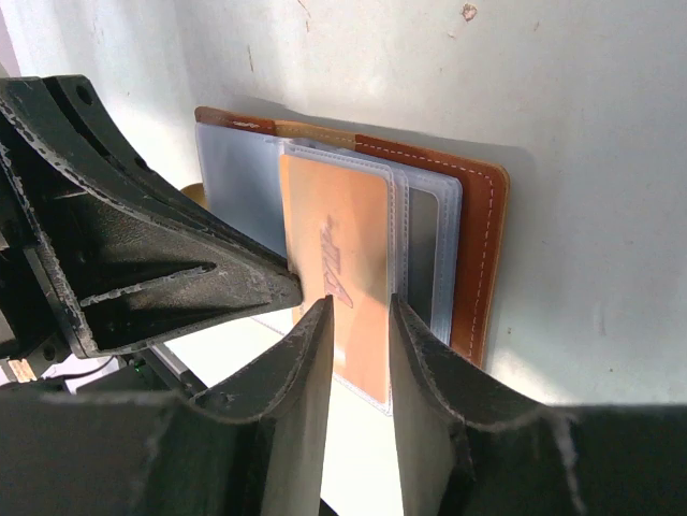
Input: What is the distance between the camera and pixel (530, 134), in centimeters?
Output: About 11.1cm from the camera.
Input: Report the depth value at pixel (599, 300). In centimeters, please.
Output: I'd say 11.0cm.
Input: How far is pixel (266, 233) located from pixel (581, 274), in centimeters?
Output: Close to 13.2cm.
